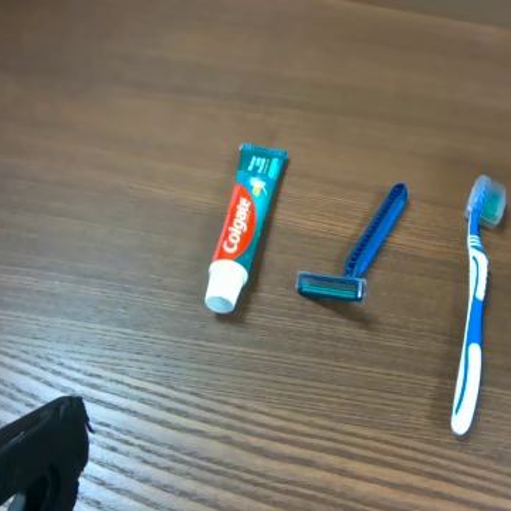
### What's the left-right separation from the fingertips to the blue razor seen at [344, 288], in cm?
Probably 1.8 cm right.

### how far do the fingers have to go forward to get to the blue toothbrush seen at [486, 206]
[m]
The blue toothbrush seen at [486, 206]: 0.226 m.

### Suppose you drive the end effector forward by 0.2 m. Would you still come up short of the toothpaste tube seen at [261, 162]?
Yes

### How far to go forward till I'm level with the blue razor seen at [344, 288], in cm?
Something like 15.3 cm.

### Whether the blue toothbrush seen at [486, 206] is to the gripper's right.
Yes

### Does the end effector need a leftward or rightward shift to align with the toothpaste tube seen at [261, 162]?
Left, judging by the image.

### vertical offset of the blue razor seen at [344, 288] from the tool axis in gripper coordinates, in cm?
The TCP, moving up or down in the end effector's frame to center on the blue razor seen at [344, 288], needs to go 5.7 cm down.

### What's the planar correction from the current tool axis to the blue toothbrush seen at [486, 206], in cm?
Move the gripper 11.8 cm right and 3.5 cm down.

